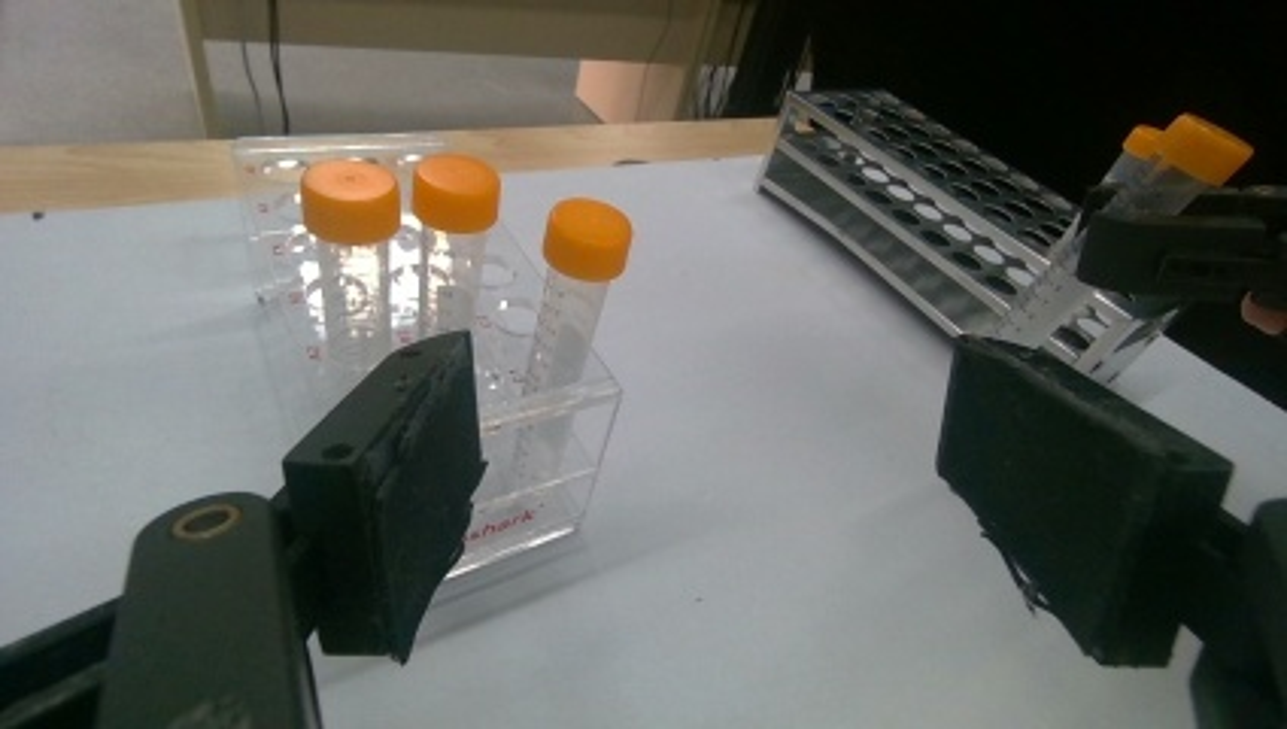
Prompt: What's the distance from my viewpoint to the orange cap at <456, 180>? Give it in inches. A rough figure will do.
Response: approximately 6 in

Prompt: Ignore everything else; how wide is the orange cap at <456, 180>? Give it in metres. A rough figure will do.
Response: approximately 0.02 m

